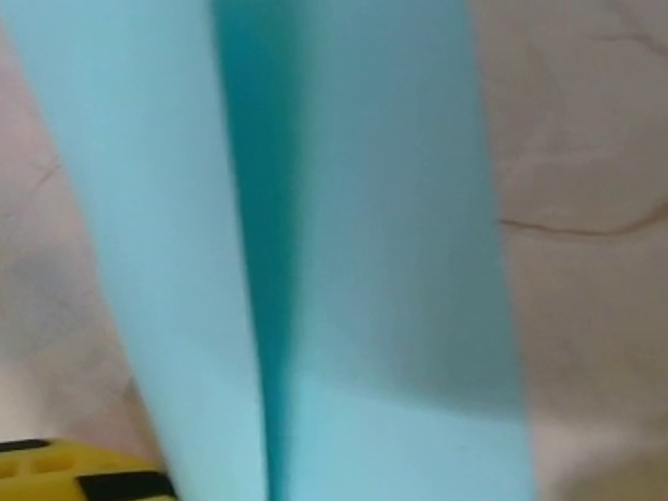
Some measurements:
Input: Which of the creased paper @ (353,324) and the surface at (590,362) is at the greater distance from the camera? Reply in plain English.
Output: The more distant is the creased paper @ (353,324).
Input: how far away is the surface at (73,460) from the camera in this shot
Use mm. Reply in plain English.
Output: It's about 183 millimeters away.
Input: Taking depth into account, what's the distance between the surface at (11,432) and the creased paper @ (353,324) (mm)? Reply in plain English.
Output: Roughly 224 millimeters.
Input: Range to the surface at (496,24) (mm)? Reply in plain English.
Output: Its depth is about 69 millimeters.
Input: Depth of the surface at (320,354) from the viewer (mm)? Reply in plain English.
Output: It's roughly 111 millimeters from the lens.
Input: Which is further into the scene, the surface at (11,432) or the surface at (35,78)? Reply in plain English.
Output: That's the surface at (11,432).
